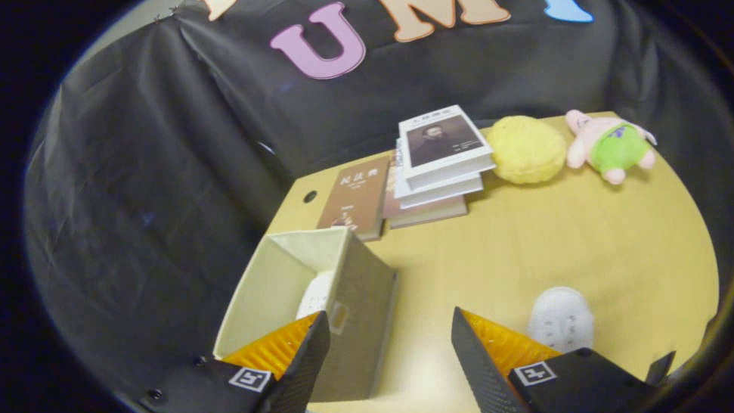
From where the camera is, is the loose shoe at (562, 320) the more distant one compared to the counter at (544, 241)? no
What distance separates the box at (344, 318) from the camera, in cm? around 27.0 cm
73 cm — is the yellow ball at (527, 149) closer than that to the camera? yes
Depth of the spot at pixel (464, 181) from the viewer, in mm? around 432 mm
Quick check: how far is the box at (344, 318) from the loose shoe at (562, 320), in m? around 0.273 m
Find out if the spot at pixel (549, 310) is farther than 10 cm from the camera yes
